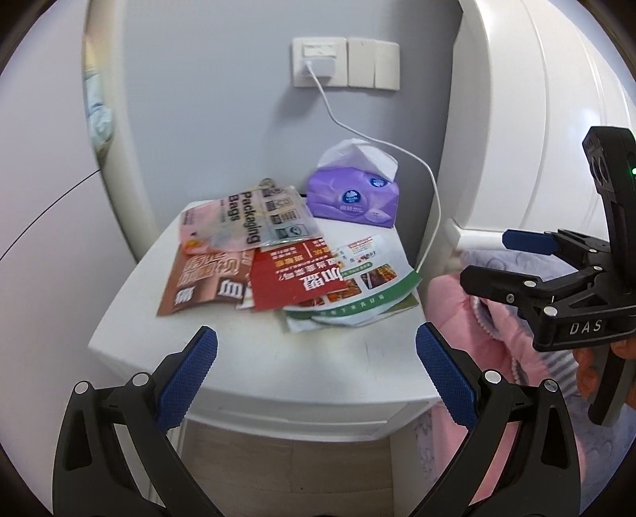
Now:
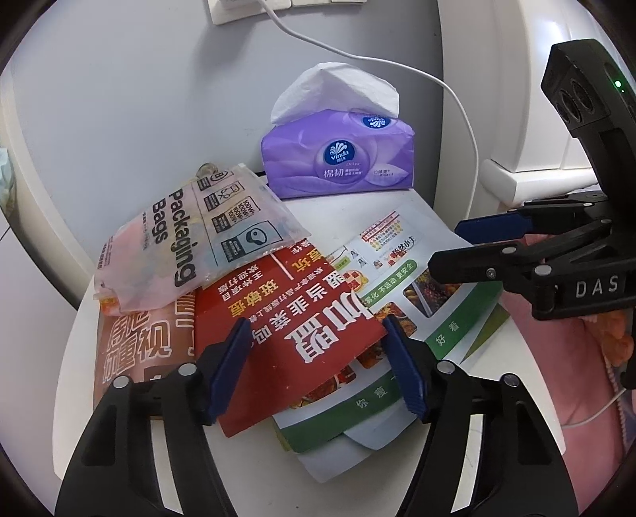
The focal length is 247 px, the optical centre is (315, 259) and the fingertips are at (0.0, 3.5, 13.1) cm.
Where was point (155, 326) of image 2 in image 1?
[230, 260]
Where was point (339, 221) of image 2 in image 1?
[341, 235]
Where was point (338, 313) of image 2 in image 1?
[327, 275]
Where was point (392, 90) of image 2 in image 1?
[394, 164]
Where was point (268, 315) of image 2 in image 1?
[294, 269]
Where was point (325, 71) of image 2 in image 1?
[354, 145]
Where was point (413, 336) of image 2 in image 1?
[358, 295]
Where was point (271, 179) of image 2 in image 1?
[309, 202]
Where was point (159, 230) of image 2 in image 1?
[233, 213]
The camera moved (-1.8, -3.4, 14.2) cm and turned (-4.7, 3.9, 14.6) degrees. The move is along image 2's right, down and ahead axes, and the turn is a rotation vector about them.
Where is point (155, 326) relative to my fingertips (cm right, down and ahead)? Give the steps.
Match in image 1: (230, 260)
Lens distortion: too large to triangulate
Estimated depth ≈ 12.3 cm
Right of the camera ≈ -9.8 cm
Down from the camera ≈ 4.1 cm
From the fingertips = (right, down, depth) - fingertips = (-9.8, 4.1, 12.3) - (0.0, 3.5, 13.1) = (-9.8, 0.6, -0.8) cm
Would closing now pinch that exact spot? no
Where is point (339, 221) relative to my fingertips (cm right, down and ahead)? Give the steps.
Match in image 1: (341, 235)
Lens distortion: small
Corrected for the turn = (341, 235) rotated by (4.7, -3.9, -14.6) degrees = (315, 211)
Parallax in x = 315 - 339 = -24 px
Pixels from centre = 315 - 315 = 0 px
Depth = (focal length · move right - pixels from centre · move ahead) / parallax = (247 · (-1.8) - 0 · 14.2) / (-24) = (-444.6 - 0) / (-24) = -444.6 / (-24) = 18.5 cm
Right of the camera = (x - centre x) · depth / focal length = (339 - 315) · 18.5 / 247 = 1.8 cm
Down from the camera = (y - centre y) · depth / focal length = (221 - 259) · 18.5 / 247 = -2.8 cm
From the fingertips = (right, down, depth) - fingertips = (1.8, -2.8, 18.5) - (0.0, 3.5, 13.1) = (1.8, -6.3, 5.4) cm
Would closing now pinch that exact spot? no
